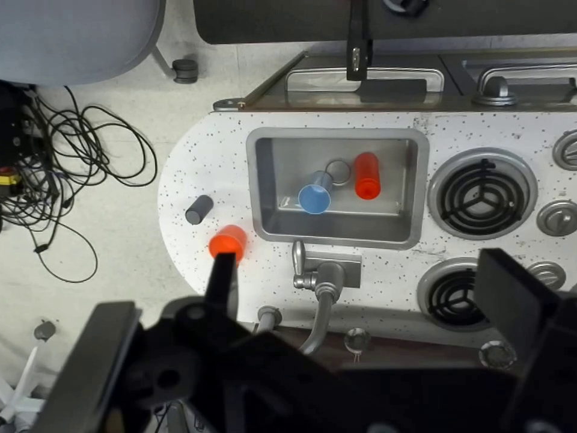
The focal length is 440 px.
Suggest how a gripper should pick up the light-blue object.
Grip it gently by its sides

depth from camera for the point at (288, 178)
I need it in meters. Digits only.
0.713

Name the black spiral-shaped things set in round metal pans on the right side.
Stove burner coils

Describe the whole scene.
A toy-like kitchen counter with a speckled white top is seen from above, with a metal basin, a faucet and a stove. A few small colourful items lie in the basin and on the counter beside it. Tangled black cables lie on the pale floor to the left, and dark parts of the gripper block the bottom of the view.

